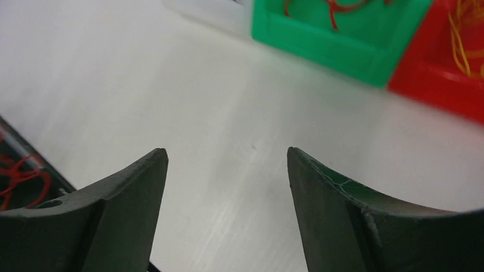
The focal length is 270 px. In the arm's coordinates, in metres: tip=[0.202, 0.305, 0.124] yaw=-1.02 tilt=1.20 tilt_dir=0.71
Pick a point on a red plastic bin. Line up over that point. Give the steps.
Red plastic bin: at (428, 80)
Going straight down, the gripper lands at: (271, 171)
Offset right in the picture ≈ 0.120 m
Offset up in the picture ≈ 0.052 m
Picture right, in the arm's axes = (cos(yaw), sin(yaw)) = (cos(-1.02), sin(-1.02)) = (0.523, -0.852)
Picture up, in the arm's axes = (-sin(yaw), cos(yaw)) = (0.852, 0.523)
Move = offset right × picture right + offset up × picture up = 0.120 × (0.523, -0.852) + 0.052 × (0.852, 0.523) = (0.107, -0.075) m
Goal = tip + move = (0.202, 0.305) + (0.107, -0.075) = (0.309, 0.230) m
Distance to move = √(0.107² + (-0.075)²) = 0.131 m
Lined up to begin with (within 0.02 m)? 0.131 ≥ 0.02, so no
